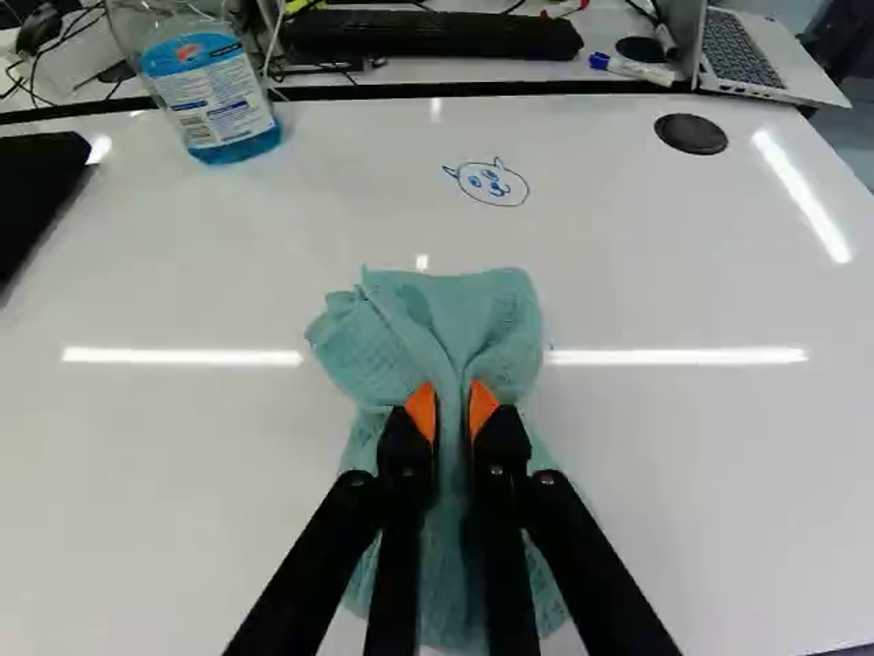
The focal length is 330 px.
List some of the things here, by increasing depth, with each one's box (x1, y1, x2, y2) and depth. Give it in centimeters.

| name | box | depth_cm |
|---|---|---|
| clear bottle with blue liquid | [107, 0, 281, 164] | 30.1 |
| blue marker | [589, 52, 676, 87] | 44.7 |
| black keyboard | [283, 10, 583, 60] | 46.5 |
| silver laptop | [653, 0, 852, 108] | 47.6 |
| black keyboard | [703, 10, 785, 89] | 47.8 |

